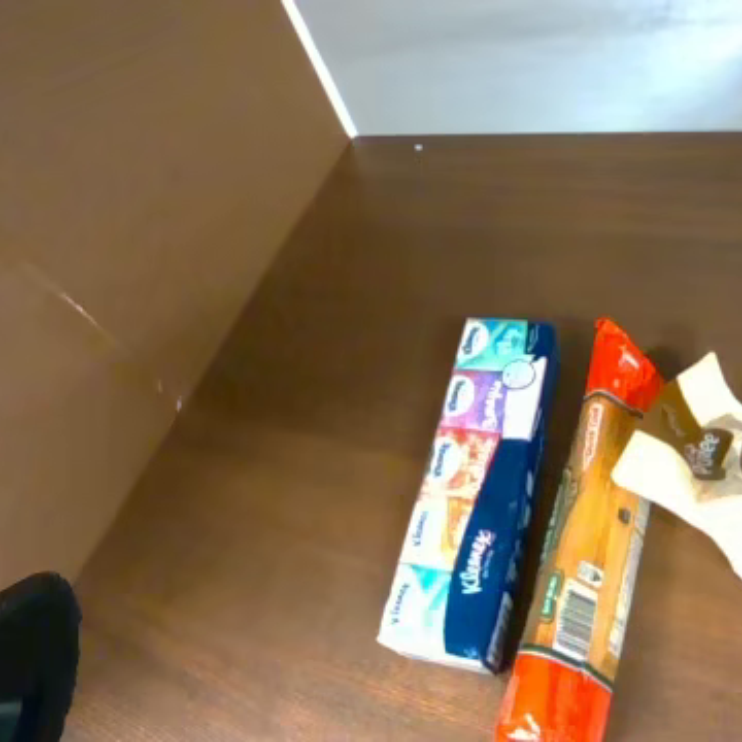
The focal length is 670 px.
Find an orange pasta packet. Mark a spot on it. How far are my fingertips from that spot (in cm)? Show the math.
Where the fingertips would meet: at (440, 608), depth ≈ 9.5 cm
Orange pasta packet: at (557, 697), depth ≈ 37.9 cm
Forward = object depth − fingertip depth = 37.9 − 9.5 = 28.4 cm
Right of the fingertips ≈ 6.4 cm
Down from the fingertips ≈ 15.1 cm
Straight-line distance = √(forward² + right² + down²) = √(28.4² + 6.4² + 15.1²) = 32.8 cm
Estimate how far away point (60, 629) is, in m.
0.078
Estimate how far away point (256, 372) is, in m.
0.686
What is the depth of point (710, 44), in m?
0.613
